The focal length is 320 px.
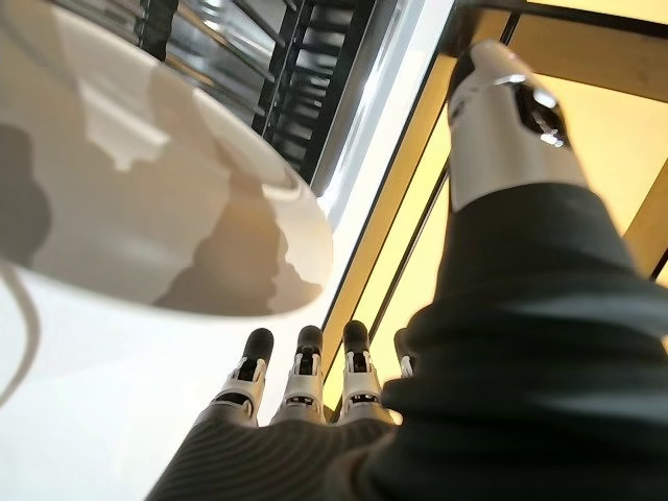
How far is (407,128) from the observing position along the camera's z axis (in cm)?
40.1

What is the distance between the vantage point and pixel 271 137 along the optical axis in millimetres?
330

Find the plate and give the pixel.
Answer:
(137, 209)
